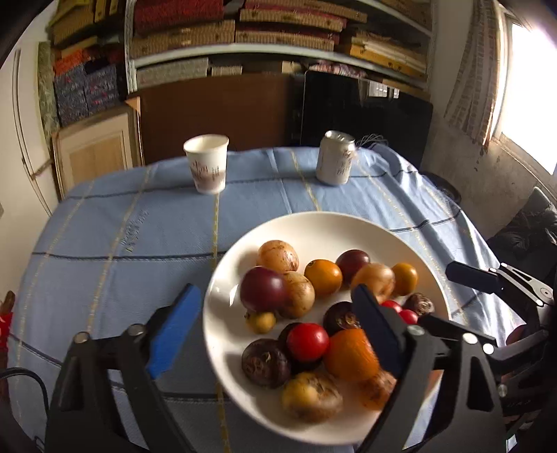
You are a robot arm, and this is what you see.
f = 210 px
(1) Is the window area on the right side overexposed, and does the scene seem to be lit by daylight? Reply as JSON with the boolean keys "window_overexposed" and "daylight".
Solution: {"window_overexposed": true, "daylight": true}
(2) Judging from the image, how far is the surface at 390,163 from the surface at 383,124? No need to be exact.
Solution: approx. 839 mm
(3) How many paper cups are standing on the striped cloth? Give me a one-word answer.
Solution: One
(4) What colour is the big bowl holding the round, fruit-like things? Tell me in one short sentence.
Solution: The bowl is white.
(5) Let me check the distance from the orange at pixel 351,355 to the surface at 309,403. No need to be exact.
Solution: approx. 45 mm
